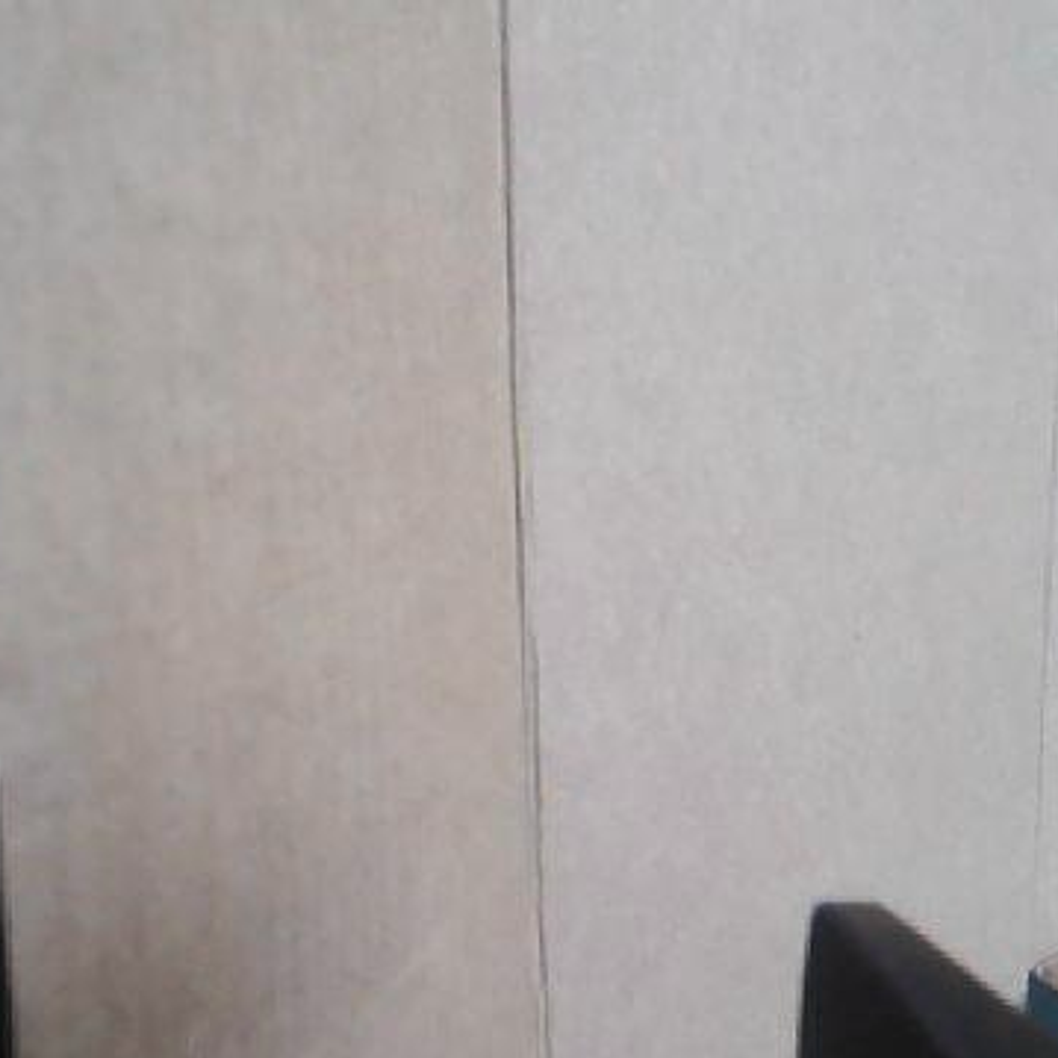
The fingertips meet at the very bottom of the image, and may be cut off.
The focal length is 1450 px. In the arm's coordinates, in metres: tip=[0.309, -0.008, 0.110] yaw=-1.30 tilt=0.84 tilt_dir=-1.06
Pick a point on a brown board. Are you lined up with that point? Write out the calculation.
Brown board: at (384, 590)
Spot straight below the gripper: (190, 920)
Gap right in the picture ≈ 0.030 m
Gap up in the picture ≈ 0.028 m
Picture right, in the arm's axes = (cos(yaw), sin(yaw)) = (cos(-1.30), sin(-1.30)) = (0.267, -0.964)
Picture up, in the arm's axes = (-sin(yaw), cos(yaw)) = (0.964, 0.267)
Move = gap right × picture right + gap up × picture up = 0.030 × (0.267, -0.964) + 0.028 × (0.964, 0.267) = (0.035, -0.021) m
Goal = tip + move = (0.309, -0.008) + (0.035, -0.021) = (0.344, -0.029) m
Length of the move = √(0.035² + (-0.021)²) = 0.041 m
Lined up (within 0.02 m)? 0.041 ≥ 0.02, so no
